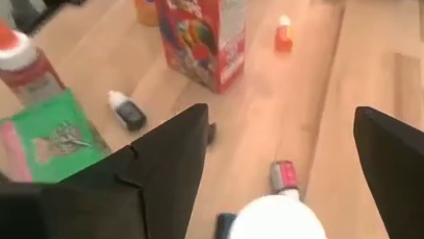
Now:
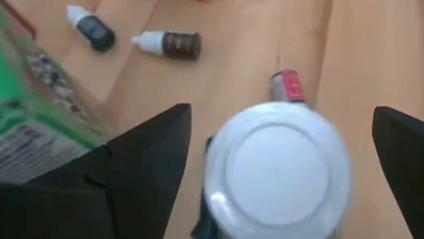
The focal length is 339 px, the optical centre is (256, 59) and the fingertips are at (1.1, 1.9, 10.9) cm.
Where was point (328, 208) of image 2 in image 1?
out of view
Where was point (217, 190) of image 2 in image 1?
out of view
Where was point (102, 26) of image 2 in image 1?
[138, 112]
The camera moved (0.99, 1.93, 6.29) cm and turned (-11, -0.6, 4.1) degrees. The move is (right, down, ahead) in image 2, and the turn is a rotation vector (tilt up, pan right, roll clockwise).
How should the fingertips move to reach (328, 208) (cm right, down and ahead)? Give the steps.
In image 1: out of view, so can't triangulate
Estimated depth: about 9.5 cm
Right of the camera = (x - centre x) * depth / focal length = (328 - 256) * 9.5 / 339 = 2.0 cm
Down from the camera = (y - centre y) * depth / focal length = (208 - 59) * 9.5 / 339 = 4.2 cm
Offset = (right, down, depth) - fingertips = (2.0, 4.2, 9.5) - (1.1, 1.9, 10.9) = (0.9, 2.3, -1.4) cm
Would the fingertips close on that exact spot? maybe
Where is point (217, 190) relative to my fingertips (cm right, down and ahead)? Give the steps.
In image 1: out of view, so can't triangulate
Estimated depth: about 9.8 cm
Right of the camera = (x - centre x) * depth / focal length = (217 - 256) * 9.8 / 339 = -1.1 cm
Down from the camera = (y - centre y) * depth / focal length = (190 - 59) * 9.8 / 339 = 3.8 cm
Offset = (right, down, depth) - fingertips = (-1.1, 3.8, 9.8) - (1.1, 1.9, 10.9) = (-2.2, 1.9, -1.1) cm
Would the fingertips close on that exact spot? maybe
